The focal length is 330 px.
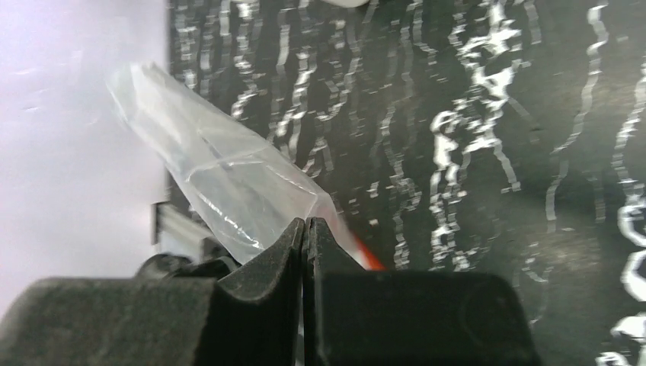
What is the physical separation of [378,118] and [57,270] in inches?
25.74

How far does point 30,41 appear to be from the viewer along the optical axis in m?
0.52

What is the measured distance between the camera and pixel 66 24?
54.4 centimetres

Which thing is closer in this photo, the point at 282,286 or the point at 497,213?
the point at 282,286

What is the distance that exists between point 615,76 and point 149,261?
1.742ft

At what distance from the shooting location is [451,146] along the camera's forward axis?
0.952 feet

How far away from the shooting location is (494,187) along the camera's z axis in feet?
0.89

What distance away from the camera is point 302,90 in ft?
1.33

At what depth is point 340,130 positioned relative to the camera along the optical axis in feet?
1.22

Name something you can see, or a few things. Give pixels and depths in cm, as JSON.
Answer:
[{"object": "bag", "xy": [228, 183], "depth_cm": 20.5}]

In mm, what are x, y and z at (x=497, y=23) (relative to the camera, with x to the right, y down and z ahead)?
(137, -129, 258)

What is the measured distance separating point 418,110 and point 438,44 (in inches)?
2.30

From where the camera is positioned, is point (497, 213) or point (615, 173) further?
point (497, 213)

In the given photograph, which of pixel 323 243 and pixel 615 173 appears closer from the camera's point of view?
pixel 323 243

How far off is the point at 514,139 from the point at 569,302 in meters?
0.13

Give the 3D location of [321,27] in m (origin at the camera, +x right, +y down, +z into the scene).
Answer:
(-0.003, -0.182, 0.379)

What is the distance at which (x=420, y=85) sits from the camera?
1.001 feet

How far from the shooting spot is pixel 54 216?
58.7 centimetres
